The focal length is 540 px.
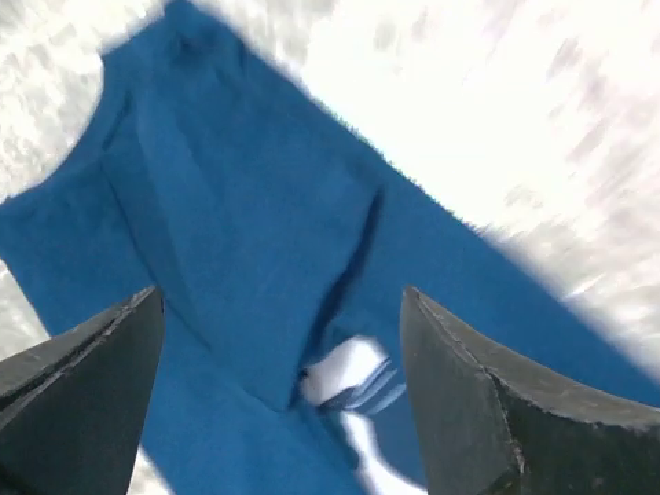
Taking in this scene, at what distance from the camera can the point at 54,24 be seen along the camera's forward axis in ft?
1.292

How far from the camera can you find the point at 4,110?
1.333 ft

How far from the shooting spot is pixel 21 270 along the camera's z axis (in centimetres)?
34.5

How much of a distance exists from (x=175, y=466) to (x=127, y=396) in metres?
0.228

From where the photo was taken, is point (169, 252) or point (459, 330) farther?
point (169, 252)

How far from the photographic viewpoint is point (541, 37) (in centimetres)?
26.9

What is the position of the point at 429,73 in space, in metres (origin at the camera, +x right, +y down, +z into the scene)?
(0.053, -0.092, 0.288)

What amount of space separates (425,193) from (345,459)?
0.474 ft

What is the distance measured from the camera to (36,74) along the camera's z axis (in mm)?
397

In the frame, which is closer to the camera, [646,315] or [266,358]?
[646,315]

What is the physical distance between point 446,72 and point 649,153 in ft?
0.338

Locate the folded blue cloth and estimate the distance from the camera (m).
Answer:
(261, 252), 0.300 m

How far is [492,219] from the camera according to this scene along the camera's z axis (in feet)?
0.889

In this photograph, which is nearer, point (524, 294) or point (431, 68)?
point (524, 294)

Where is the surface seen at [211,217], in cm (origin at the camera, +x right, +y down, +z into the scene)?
(-7.1, -1.8, 31.6)

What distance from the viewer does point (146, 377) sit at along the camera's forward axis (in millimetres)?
132

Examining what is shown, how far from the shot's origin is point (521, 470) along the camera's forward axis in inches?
2.75

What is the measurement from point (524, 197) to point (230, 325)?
0.168 meters
